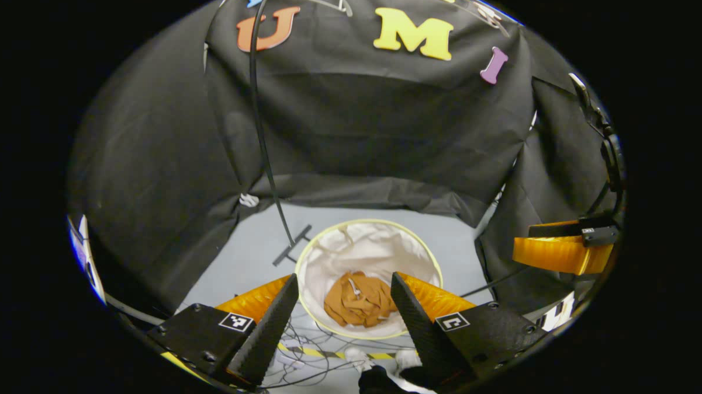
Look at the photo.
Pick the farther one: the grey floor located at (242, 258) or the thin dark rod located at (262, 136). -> The grey floor
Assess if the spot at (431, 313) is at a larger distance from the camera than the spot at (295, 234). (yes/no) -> No
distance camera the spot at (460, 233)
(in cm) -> Around 113.0 centimetres
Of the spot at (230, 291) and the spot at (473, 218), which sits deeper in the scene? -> The spot at (473, 218)
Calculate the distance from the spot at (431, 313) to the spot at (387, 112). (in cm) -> Around 83.1 centimetres
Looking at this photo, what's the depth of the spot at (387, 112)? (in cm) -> Around 74.2 centimetres
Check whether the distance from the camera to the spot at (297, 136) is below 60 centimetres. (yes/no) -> No
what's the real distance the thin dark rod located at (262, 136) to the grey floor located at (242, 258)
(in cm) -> Around 91.6 centimetres
